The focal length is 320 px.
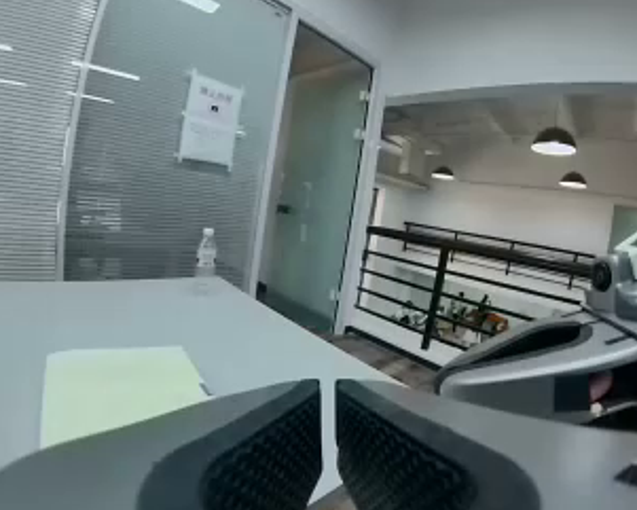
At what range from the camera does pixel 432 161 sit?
414.0 cm

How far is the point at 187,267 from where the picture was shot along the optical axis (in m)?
1.704

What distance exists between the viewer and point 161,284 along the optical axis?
3.543 feet

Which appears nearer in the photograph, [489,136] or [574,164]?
[574,164]

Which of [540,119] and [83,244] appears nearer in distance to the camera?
[83,244]

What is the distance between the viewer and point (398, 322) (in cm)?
277.5

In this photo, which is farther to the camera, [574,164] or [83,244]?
[574,164]

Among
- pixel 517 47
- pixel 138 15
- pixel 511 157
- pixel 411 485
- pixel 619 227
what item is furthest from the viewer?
pixel 511 157

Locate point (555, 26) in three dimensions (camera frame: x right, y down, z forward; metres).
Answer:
(1.694, -1.607, 1.602)

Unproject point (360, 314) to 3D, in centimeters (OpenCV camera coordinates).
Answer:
(39.3, 56.0, 296.1)

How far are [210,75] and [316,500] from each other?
1839mm

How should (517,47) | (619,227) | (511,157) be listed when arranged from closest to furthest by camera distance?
(517,47) < (619,227) < (511,157)

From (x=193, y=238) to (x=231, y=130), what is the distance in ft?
2.111

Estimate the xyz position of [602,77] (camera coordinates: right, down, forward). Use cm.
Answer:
(185.6, -112.9, 145.4)

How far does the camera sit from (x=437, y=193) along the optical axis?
419.0 centimetres

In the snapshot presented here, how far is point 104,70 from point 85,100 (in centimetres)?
16.6

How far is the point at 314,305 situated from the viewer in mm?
2803

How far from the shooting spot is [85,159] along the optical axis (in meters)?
1.236

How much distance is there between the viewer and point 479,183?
3.857 metres

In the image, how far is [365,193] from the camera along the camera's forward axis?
2.540m

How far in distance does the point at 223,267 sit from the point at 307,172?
3.929ft

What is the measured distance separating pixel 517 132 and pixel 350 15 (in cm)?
248.8

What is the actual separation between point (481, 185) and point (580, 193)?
1.257 m
